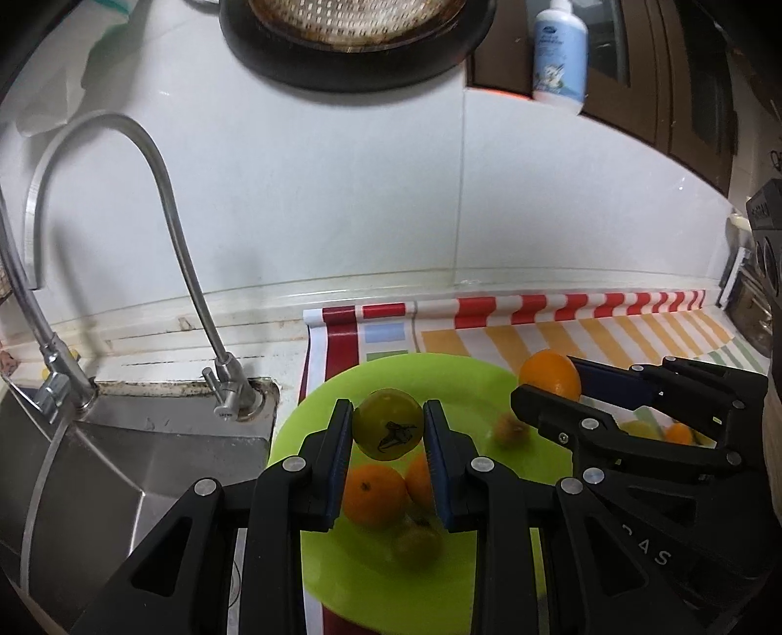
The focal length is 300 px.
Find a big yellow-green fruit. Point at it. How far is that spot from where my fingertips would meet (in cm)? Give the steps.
Where the fingertips would meet: at (386, 410), depth ≈ 13.1 cm
Big yellow-green fruit: at (389, 419), depth ≈ 10.7 cm
Ahead = object depth - fingertip depth = 10.7 - 13.1 = -2.4 cm
Right of the fingertips ≈ 0.1 cm
Down from the fingertips ≈ -0.3 cm
Distance = sqrt(ahead^2 + right^2 + down^2) = sqrt((-2.4)^2 + 0.1^2 + (-0.3)^2) = 2.4 cm
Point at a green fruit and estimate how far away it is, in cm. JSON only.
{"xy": [419, 545], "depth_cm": 12.9}
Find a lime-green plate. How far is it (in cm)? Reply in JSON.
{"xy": [351, 572], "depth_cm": 12.7}
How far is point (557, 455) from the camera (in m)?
0.179
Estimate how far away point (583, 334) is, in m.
0.308
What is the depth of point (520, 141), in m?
0.222
